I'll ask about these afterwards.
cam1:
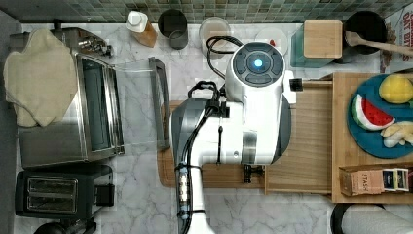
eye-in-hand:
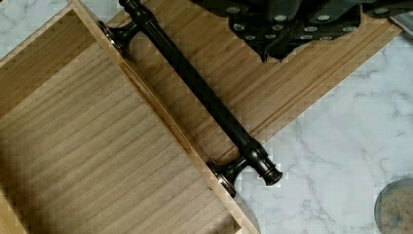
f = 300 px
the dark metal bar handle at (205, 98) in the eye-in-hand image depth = 37 cm
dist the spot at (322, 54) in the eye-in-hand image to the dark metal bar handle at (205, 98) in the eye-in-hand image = 18 cm
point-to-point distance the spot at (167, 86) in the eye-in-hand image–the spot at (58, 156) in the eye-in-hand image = 19 cm
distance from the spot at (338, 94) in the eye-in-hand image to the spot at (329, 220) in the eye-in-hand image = 17 cm
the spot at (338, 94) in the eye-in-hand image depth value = 43 cm
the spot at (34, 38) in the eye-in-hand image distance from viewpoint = 38 cm
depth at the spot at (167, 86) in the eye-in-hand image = 44 cm
